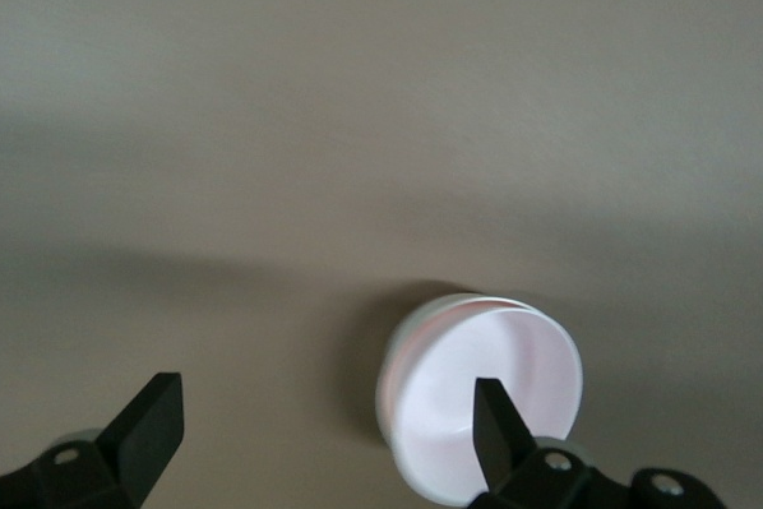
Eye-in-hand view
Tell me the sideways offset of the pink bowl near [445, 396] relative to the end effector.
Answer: Probably 6.2 cm right.
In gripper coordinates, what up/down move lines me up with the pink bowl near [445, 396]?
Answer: It's 5.5 cm down in the gripper's frame.
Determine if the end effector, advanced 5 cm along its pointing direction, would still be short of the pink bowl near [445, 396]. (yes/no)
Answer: Yes
